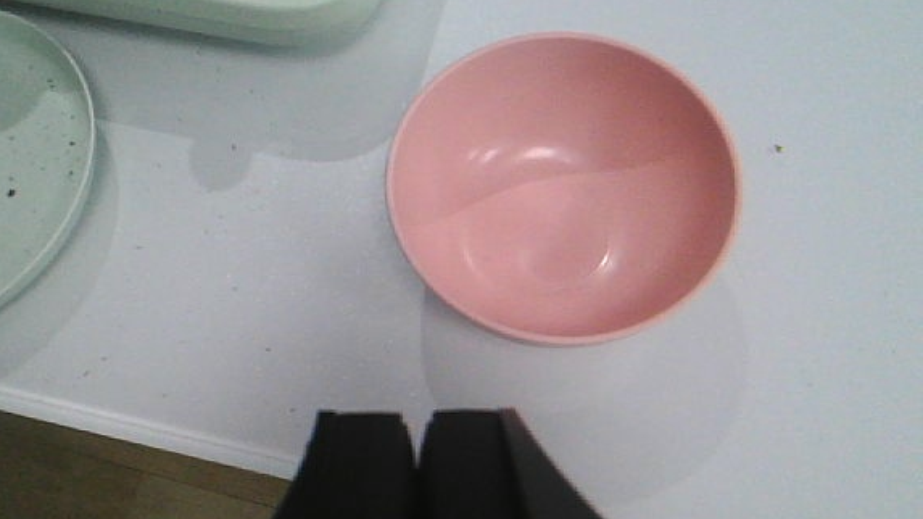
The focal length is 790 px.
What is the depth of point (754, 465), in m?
0.316
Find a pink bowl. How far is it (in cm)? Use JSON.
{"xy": [562, 178], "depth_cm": 36.0}
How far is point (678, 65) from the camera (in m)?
0.392
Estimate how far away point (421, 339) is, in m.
0.349
